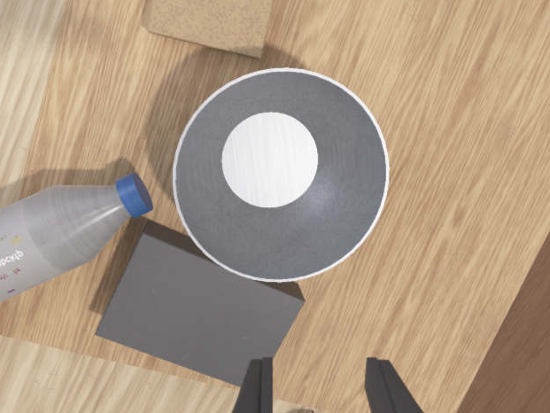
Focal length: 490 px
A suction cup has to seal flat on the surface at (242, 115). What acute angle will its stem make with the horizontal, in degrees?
46 deg
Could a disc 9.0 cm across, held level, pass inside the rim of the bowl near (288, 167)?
yes
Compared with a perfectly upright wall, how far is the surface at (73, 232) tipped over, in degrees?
64 deg
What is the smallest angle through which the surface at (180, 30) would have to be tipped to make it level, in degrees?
0 deg
